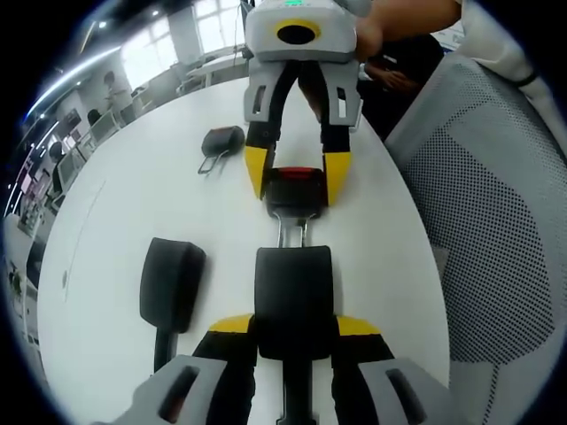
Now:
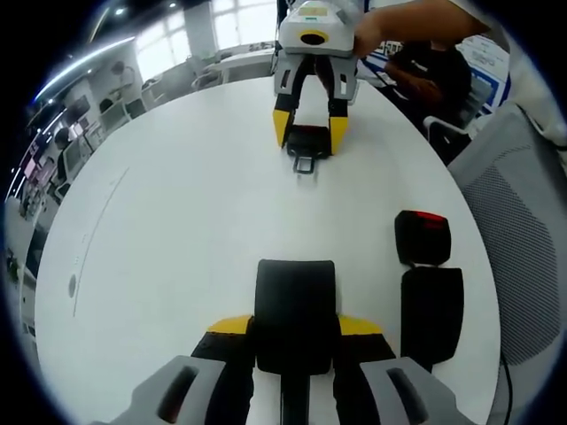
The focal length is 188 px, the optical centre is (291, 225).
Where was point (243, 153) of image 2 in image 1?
[180, 154]
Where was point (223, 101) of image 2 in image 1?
[184, 108]
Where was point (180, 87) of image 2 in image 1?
[166, 93]
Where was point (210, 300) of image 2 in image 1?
[137, 268]
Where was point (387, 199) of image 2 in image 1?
hidden
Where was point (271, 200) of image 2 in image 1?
[186, 189]
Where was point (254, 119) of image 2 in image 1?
[199, 123]
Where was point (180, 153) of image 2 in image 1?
[141, 160]
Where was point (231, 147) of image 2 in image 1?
[174, 150]
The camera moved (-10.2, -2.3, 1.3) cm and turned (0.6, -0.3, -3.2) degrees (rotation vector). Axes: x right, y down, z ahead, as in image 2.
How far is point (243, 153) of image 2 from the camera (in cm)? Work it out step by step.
Same point in image 1: (180, 154)
Lens distortion: too large to triangulate
Depth ≈ 22.9 cm
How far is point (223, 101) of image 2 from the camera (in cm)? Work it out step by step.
Same point in image 1: (184, 108)
Lens distortion: too large to triangulate
Depth ≈ 36.0 cm
